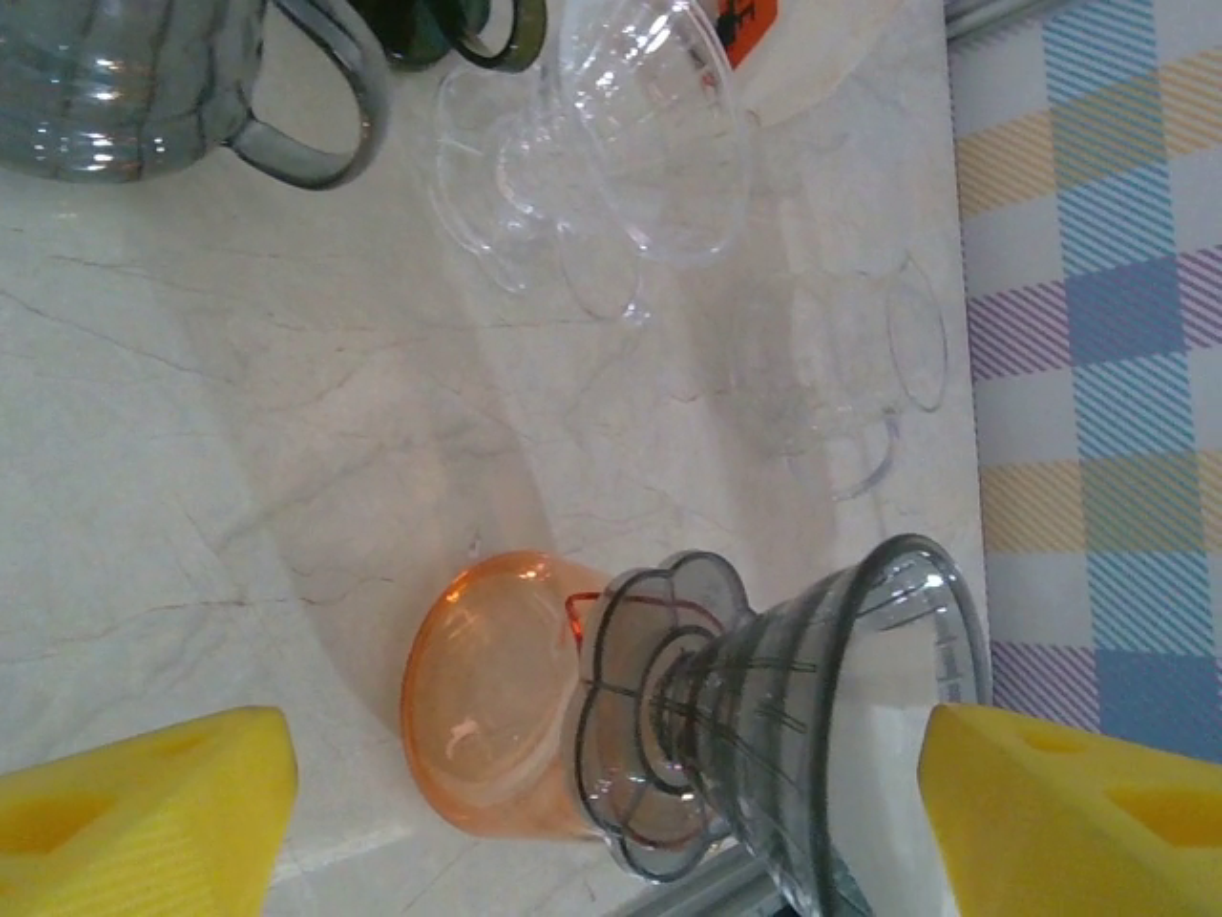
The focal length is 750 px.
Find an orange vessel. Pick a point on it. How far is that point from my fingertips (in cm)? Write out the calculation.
Where the fingertips would meet: pixel (606, 745), depth ≈ 9.3 cm
Orange vessel: pixel (487, 700), depth ≈ 28.6 cm
Forward = object depth - fingertip depth = 28.6 - 9.3 = 19.3 cm
Right of the fingertips ≈ -4.4 cm
Down from the fingertips ≈ 5.6 cm
Straight-line distance = √(forward² + right² + down²) = √(19.3² + (-4.4)² + 5.6²) = 20.6 cm
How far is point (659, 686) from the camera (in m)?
0.220
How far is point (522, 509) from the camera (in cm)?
30.9
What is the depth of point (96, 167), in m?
0.189
